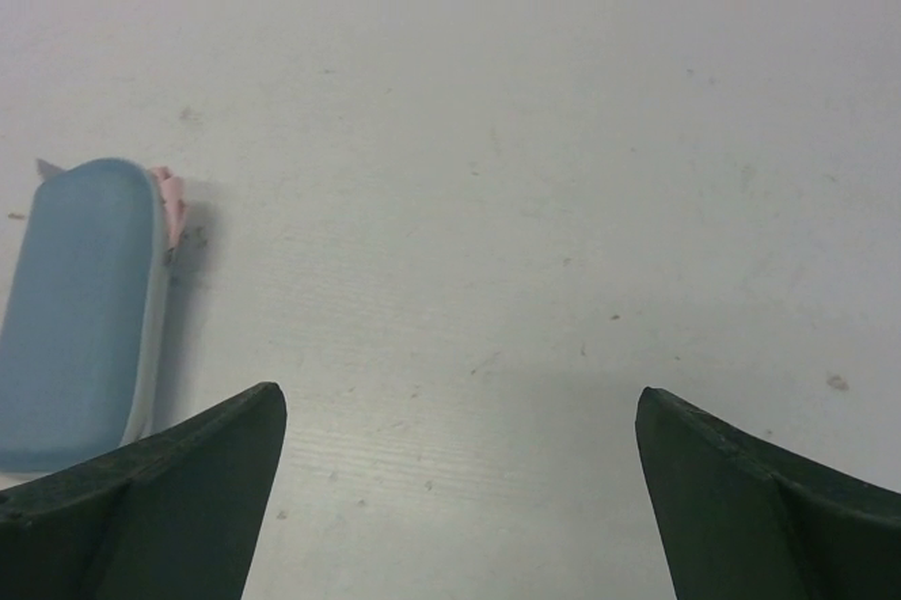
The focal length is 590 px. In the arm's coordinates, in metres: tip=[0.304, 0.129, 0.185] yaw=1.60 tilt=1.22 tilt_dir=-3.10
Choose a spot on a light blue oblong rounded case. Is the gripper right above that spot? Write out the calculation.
Light blue oblong rounded case: pixel (69, 394)
Spot straight below the gripper: (474, 474)
Gap right in the image ≈ -0.204 m
Gap up in the image ≈ 0.034 m
Image right, in the arm's axes = (cos(yaw), sin(yaw)) = (cos(1.60), sin(1.60)) = (-0.029, 1.000)
Image up, in the arm's axes = (-sin(yaw), cos(yaw)) = (-1.000, -0.029)
Move = gap right * image right + gap up * image up = -0.204 * (-0.029, 1.000) + 0.034 * (-1.000, -0.029) = (-0.028, -0.205) m
New position = tip + move = (0.304, 0.129) + (-0.028, -0.205) = (0.276, -0.076) m
Length of the move = sqrt((-0.028)^2 + (-0.205)^2) = 0.207 m
Lined up (within 0.02 m)? 0.207 >= 0.02, so no
